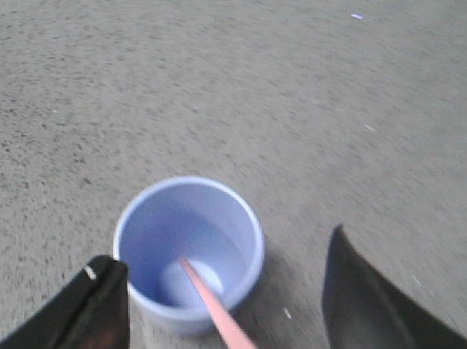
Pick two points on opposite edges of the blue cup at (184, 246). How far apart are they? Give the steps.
True size ≈ 7.7 cm
Endpoints: (139, 194), (236, 305)
Apparent size = √((236 - 139)² + (305 - 194)²) = 147 px
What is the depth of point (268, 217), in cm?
39.8
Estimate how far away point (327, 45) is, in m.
0.490
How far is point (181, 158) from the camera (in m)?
0.420
